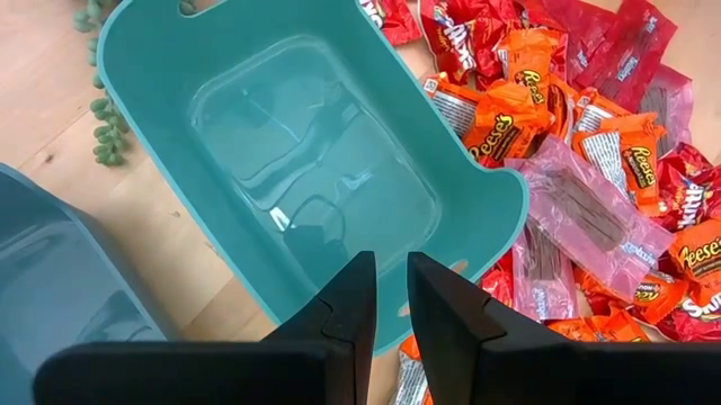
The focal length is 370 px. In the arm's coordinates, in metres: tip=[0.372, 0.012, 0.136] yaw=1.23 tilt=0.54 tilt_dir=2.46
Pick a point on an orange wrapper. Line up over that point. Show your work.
Orange wrapper: at (694, 251)
Spot straight below the gripper: (337, 266)
Error right in the picture ≈ 0.263 m
Error up in the picture ≈ 0.010 m
Picture right, in the arm's axes = (cos(yaw), sin(yaw)) = (cos(1.23), sin(1.23)) = (0.334, 0.942)
Picture up, in the arm's axes = (-sin(yaw), cos(yaw)) = (-0.942, 0.334)
Move = error right × picture right + error up × picture up = 0.263 × (0.334, 0.942) + 0.010 × (-0.942, 0.334) = (0.078, 0.251) m
Goal = tip + move = (0.372, 0.012) + (0.078, 0.251) = (0.450, 0.263) m
Distance to move = √(0.078² + 0.251²) = 0.263 m
Lined up before the move (within 0.02 m)? 0.263 ≥ 0.02, so no
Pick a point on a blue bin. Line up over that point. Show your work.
Blue bin: at (317, 164)
Spot straight below the gripper: (337, 266)
Error right in the picture ≈ -0.015 m
Error up in the picture ≈ 0.069 m
Picture right, in the arm's axes = (cos(yaw), sin(yaw)) = (cos(1.23), sin(1.23)) = (0.334, 0.942)
Picture up, in the arm's axes = (-sin(yaw), cos(yaw)) = (-0.942, 0.334)
Move = error right × picture right + error up × picture up = -0.015 × (0.334, 0.942) + 0.069 × (-0.942, 0.334) = (-0.070, 0.009) m
Goal = tip + move = (0.372, 0.012) + (-0.070, 0.009) = (0.302, 0.021) m
Distance to move = √((-0.070)² + 0.009²) = 0.071 m
Lined up before the move (within 0.02 m)? 0.071 ≥ 0.02, so no
